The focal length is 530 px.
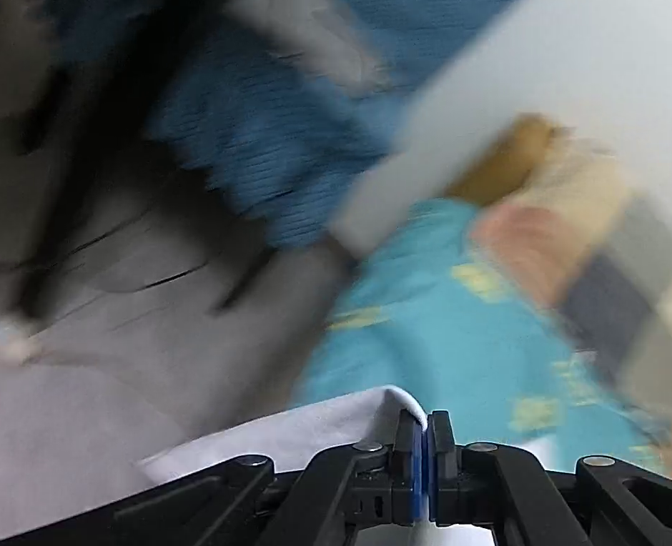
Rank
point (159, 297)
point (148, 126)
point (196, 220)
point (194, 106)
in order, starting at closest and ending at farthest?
point (148, 126), point (194, 106), point (159, 297), point (196, 220)

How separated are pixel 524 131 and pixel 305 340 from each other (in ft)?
1.853

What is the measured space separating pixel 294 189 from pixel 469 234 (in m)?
0.256

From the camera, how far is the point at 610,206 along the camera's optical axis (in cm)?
81.6

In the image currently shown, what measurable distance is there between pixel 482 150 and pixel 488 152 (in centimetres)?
7.2

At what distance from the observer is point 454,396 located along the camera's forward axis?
0.404 meters

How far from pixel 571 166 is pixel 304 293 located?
1.897ft

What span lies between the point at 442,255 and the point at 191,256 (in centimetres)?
49.4

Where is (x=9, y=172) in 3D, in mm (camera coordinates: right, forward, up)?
(-538, 740, 165)

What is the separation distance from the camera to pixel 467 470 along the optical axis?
0.098 metres

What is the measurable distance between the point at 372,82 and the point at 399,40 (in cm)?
33.3

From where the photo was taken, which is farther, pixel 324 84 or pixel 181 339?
pixel 181 339

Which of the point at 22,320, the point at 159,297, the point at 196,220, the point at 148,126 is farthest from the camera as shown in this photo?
the point at 196,220

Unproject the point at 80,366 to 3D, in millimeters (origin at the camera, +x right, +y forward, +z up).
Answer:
(-347, 649, -119)

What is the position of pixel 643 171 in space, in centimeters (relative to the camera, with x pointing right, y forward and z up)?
(61.6, 94.0, 21.5)

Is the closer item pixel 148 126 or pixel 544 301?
pixel 148 126

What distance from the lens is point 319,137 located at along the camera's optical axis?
0.707 m

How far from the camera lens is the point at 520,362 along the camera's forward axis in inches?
21.08

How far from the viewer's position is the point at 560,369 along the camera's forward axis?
0.616m

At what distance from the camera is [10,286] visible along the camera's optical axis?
2.050 feet

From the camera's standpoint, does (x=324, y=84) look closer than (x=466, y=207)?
Yes

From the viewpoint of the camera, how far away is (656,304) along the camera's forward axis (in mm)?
786

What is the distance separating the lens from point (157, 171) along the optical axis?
1.001 meters
